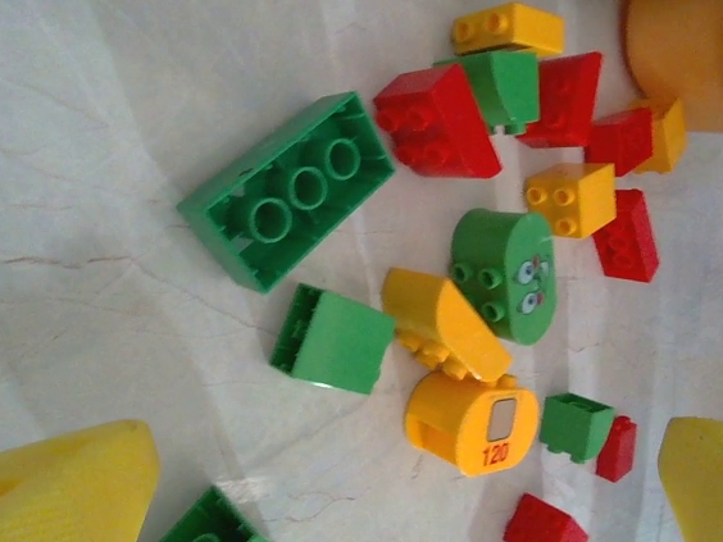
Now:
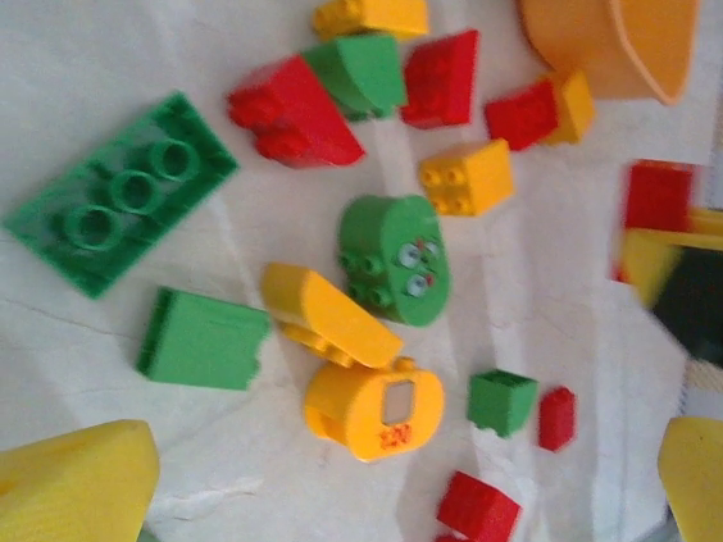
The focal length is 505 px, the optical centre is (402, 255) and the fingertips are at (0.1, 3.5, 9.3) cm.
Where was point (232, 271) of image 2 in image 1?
[360, 273]
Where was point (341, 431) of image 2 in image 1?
[450, 443]
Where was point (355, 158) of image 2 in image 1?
[494, 171]
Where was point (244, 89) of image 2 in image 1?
[399, 93]
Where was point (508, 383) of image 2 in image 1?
[585, 408]
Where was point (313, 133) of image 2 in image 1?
[461, 143]
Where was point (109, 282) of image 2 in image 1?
[278, 276]
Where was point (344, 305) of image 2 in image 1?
[470, 317]
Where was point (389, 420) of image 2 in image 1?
[492, 437]
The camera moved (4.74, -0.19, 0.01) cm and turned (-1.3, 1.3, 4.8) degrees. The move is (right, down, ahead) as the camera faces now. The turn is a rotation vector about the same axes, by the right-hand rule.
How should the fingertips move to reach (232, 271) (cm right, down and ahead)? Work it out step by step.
Match in image 1: (360, 273)
Lens distortion: small
With the camera's turn undone = (360, 273) rotated by (1.3, -1.3, -4.8) degrees = (350, 266)
Parallax in x = 350 − 232 = 118 px
Pixels from centre = 350 − 402 = -52 px
Depth = (focal length × move right − pixels from centre × move ahead) ÷ parallax = (505 × 4.74 − (-52) × 0.01) ÷ 118 = (2393.7 − (-0.52)) ÷ 118 = 2394.22 ÷ 118 = 20.3 cm
Right of the camera = (x − centre x) × depth ÷ focal length = (232 − 402) × 20.3 ÷ 505 = -6.8 cm
Down from the camera = (y − centre y) × depth ÷ focal length = (271 − 255) × 20.3 ÷ 505 = 0.6 cm
From the fingertips = (right, down, depth) − fingertips = (-6.8, 0.6, 20.3) − (0.1, 3.5, 9.3) = (-6.9, -2.9, 11.0) cm
Between the fingers? no
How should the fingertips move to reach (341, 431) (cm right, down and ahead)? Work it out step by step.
Match in image 1: (450, 443)
Lens distortion: small
With the camera's turn undone = (450, 443) rotated by (1.3, -1.3, -4.8) degrees = (453, 426)
Parallax in x = 453 − 341 = 112 px
Pixels from centre = 453 − 402 = 51 px
Depth = (focal length × move right − pixels from centre × move ahead) ÷ parallax = (505 × 4.74 − 51 × 0.01) ÷ 112 = (2393.7 − 0.51) ÷ 112 = 2393.19 ÷ 112 = 21.4 cm
Right of the camera = (x − centre x) × depth ÷ focal length = (341 − 402) × 21.4 ÷ 505 = -2.6 cm
Down from the camera = (y − centre y) × depth ÷ focal length = (431 − 255) × 21.4 ÷ 505 = 7.5 cm
From the fingertips = (right, down, depth) − fingertips = (-2.6, 7.5, 21.4) − (0.1, 3.5, 9.3) = (-2.7, 4.0, 12.1) cm
Between the fingers? no
